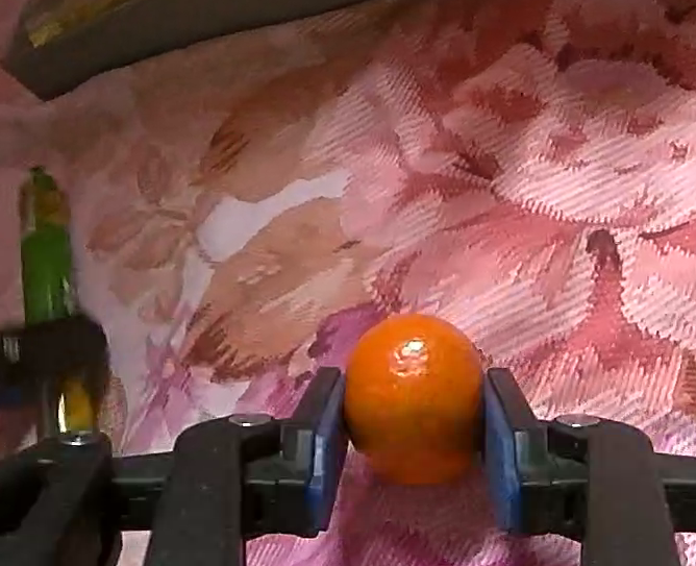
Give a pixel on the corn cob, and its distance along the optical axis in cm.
not in view
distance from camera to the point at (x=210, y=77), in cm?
25.4 cm
